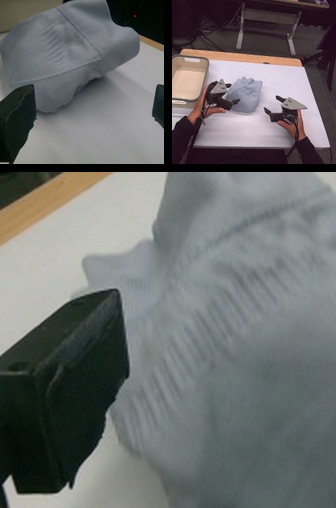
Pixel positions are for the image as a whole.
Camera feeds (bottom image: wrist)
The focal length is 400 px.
distance camera to the spot at pixel [41, 421] (cm)	6.8
estimated 3D distance, the spot at pixel [18, 328] to the spot at pixel [73, 424] (cm)	23.3
depth of the spot at pixel [77, 333] (cm)	7.8
the spot at pixel [21, 335] observed depth (cm)	28.7
